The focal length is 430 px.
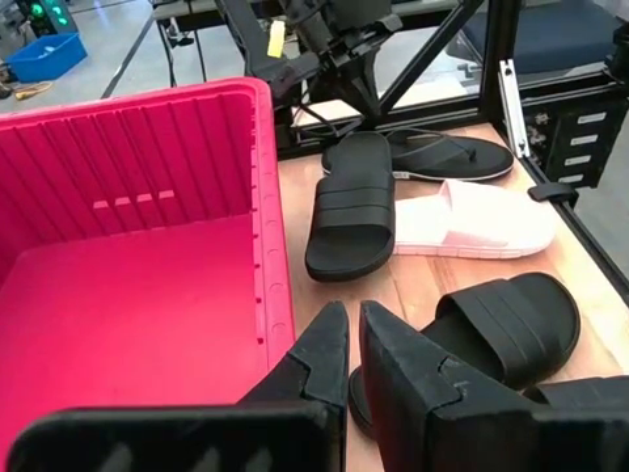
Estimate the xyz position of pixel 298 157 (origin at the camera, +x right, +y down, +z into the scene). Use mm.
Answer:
(-29, -138, 753)

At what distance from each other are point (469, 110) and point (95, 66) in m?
3.882

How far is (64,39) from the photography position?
3696 mm

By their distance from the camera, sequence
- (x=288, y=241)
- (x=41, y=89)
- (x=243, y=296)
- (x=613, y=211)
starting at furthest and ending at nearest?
(x=41, y=89), (x=613, y=211), (x=288, y=241), (x=243, y=296)

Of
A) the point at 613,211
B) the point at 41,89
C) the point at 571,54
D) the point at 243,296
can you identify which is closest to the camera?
the point at 243,296

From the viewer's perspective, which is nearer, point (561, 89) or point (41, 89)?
point (561, 89)

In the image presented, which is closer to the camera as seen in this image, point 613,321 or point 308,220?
point 613,321

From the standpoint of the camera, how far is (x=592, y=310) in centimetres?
45.4

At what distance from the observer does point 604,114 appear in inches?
29.32

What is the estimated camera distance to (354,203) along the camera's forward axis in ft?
1.699

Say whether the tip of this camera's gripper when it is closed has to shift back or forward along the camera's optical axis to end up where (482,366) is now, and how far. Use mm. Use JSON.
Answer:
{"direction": "forward", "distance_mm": 290}

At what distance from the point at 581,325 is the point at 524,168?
0.929 ft

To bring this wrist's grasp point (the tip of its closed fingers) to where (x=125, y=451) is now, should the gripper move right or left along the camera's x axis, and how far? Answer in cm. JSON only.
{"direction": "left", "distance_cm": 2.6}

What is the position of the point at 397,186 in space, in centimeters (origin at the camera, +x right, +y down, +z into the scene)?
(12.8, -7.6, 65.5)

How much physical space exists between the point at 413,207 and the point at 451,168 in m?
0.104

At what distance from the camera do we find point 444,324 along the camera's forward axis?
43.9cm

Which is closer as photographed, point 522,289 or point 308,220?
point 522,289

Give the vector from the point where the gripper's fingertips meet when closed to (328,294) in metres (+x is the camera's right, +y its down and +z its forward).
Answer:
(0.007, 0.052, 0.419)

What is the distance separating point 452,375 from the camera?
0.220 feet

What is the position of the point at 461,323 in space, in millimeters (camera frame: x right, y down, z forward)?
(151, 89, 434)

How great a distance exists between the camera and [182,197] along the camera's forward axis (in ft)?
2.022

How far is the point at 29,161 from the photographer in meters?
0.545

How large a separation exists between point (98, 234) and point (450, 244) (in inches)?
19.96

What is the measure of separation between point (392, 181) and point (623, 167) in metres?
1.897

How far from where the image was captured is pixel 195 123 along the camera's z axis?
545mm

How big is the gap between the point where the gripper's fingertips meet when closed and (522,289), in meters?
0.391

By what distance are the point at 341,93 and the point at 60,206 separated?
42.2cm
